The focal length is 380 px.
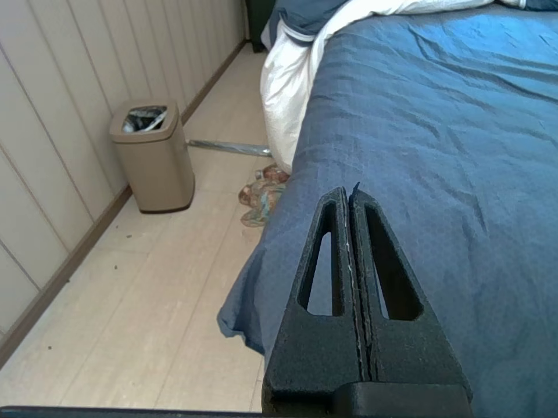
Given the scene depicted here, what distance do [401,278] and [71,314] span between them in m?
1.044

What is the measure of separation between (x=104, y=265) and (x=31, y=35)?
1.858 ft

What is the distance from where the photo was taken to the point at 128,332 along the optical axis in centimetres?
91.7

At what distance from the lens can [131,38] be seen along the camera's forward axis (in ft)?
3.900

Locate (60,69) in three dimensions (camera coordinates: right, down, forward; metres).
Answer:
(-0.522, -0.335, 0.958)

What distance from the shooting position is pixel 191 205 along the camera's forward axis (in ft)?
3.944

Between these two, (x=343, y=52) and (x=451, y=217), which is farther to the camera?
(x=343, y=52)

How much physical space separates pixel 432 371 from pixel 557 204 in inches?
15.47

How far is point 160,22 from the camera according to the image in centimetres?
132.7

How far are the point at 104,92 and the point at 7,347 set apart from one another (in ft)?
2.245

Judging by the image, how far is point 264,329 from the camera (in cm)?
41.7

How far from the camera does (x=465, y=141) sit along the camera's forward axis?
17.36 inches

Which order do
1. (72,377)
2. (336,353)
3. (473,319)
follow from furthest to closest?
(72,377), (473,319), (336,353)

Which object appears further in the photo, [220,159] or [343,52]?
[220,159]

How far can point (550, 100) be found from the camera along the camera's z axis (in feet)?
1.691

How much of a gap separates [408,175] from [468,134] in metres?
0.125

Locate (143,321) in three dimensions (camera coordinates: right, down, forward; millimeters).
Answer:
(-322, 271, 935)

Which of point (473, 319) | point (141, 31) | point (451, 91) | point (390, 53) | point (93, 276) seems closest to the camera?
point (473, 319)

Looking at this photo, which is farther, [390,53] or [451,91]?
[390,53]

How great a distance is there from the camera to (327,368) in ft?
0.236

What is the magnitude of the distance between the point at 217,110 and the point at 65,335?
3.370 feet

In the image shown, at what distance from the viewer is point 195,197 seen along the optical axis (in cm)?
122.6

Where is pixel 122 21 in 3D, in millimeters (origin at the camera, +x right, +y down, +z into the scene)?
(-452, -546, 1146)
